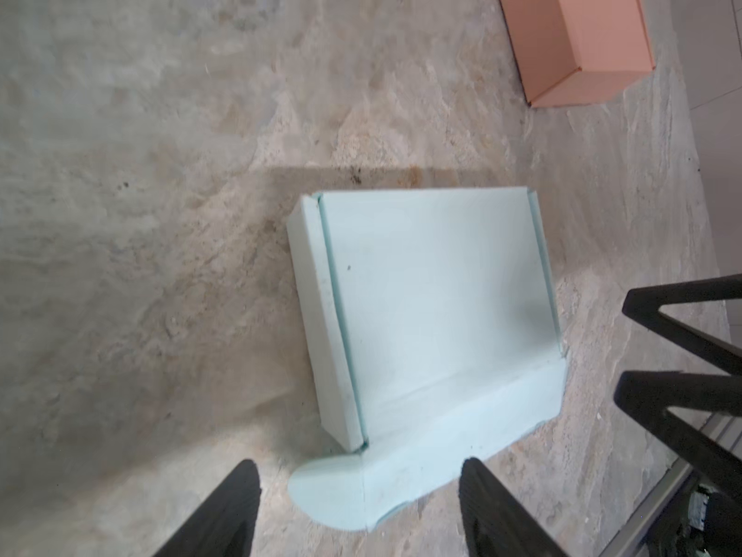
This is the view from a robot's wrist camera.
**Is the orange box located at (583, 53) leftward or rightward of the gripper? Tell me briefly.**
Right, that's it.

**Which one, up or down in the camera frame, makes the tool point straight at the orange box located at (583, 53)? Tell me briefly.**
I'd say up.

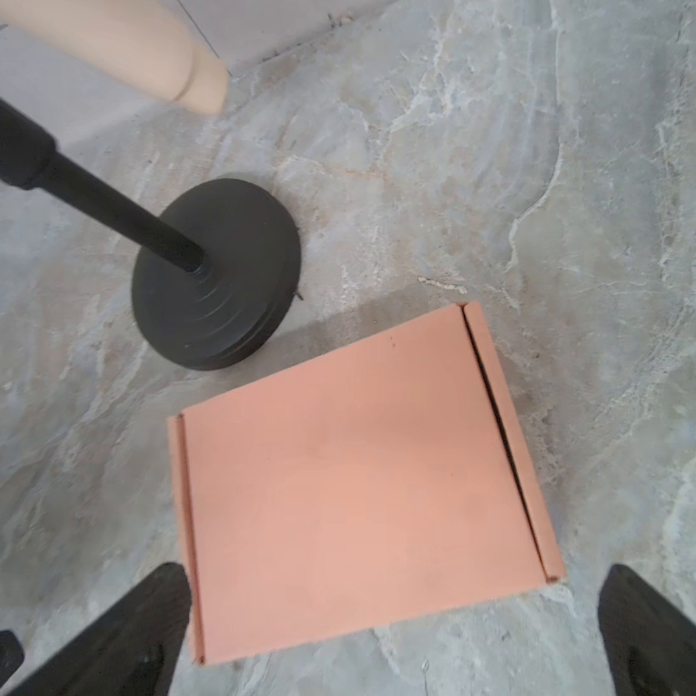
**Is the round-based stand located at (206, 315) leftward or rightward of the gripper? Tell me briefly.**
Left, that's it.

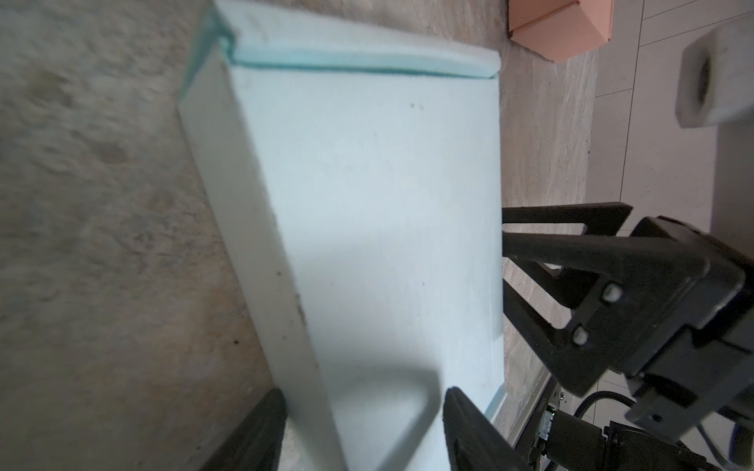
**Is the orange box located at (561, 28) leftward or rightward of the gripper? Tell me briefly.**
Right, that's it.

